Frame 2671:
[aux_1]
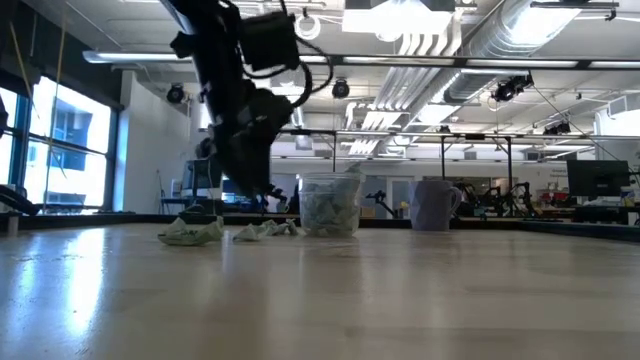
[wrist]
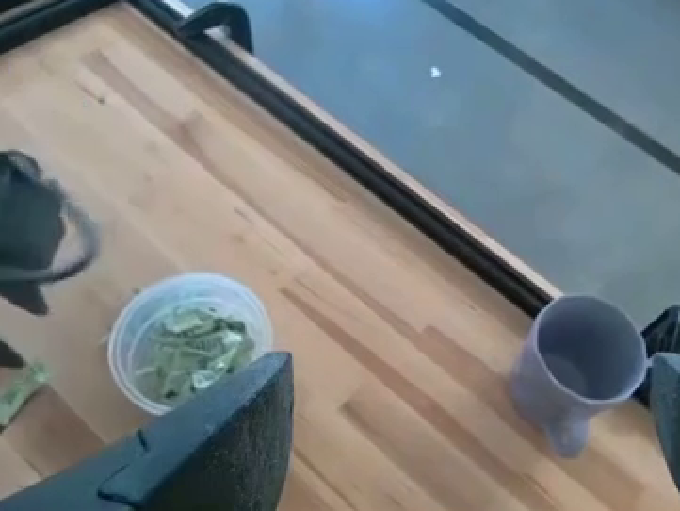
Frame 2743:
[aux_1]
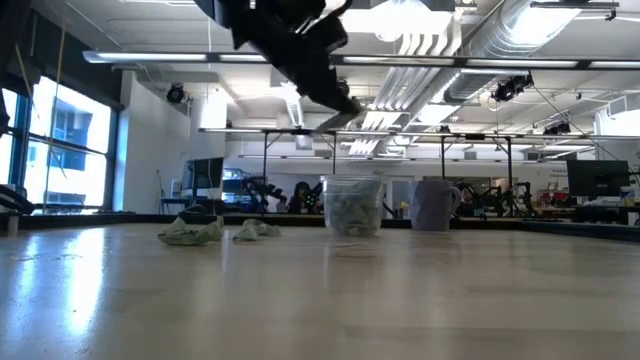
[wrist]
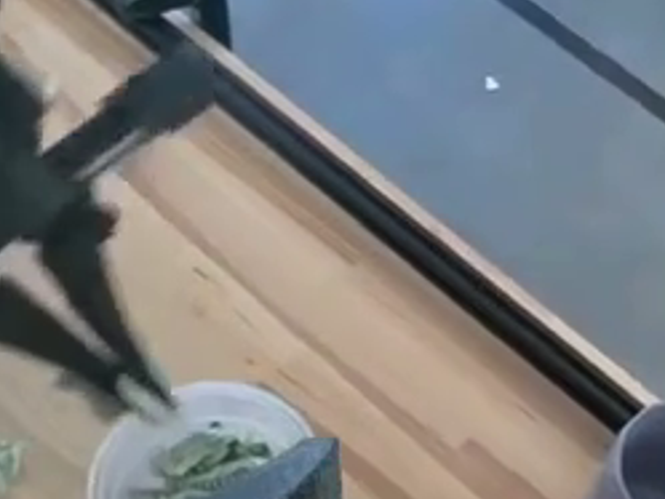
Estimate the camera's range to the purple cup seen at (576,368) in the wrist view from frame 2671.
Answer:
about 0.484 m
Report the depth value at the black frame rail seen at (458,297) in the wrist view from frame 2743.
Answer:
about 0.596 m
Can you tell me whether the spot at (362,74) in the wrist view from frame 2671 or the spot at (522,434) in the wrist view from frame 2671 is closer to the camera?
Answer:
the spot at (522,434) in the wrist view from frame 2671
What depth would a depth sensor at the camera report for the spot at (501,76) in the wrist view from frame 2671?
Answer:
about 1.958 m
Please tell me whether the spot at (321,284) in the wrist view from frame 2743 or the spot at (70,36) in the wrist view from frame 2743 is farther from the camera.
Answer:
the spot at (70,36) in the wrist view from frame 2743
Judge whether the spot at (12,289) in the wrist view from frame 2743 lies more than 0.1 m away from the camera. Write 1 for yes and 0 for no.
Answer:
1
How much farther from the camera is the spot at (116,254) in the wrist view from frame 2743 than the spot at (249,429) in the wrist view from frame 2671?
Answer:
0.523 m
